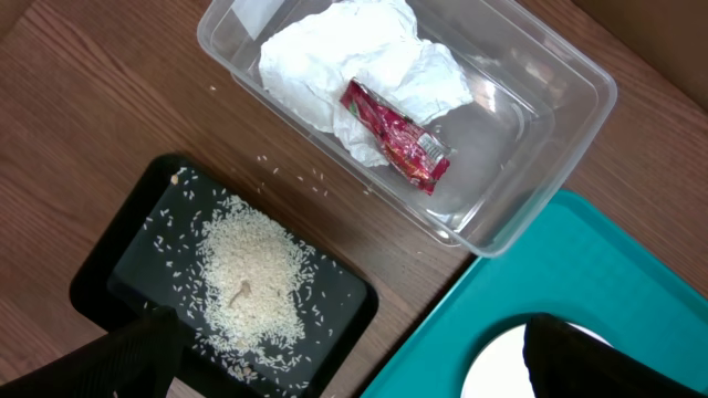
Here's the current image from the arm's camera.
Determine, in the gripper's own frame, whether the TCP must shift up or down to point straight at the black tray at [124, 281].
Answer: In the tool frame, the vertical direction toward the black tray at [124, 281] is down.
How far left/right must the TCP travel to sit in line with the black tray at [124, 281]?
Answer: The left/right gap between the gripper fingers and the black tray measures 25.6 cm left.
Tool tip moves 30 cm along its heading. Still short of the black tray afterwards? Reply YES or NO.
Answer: NO
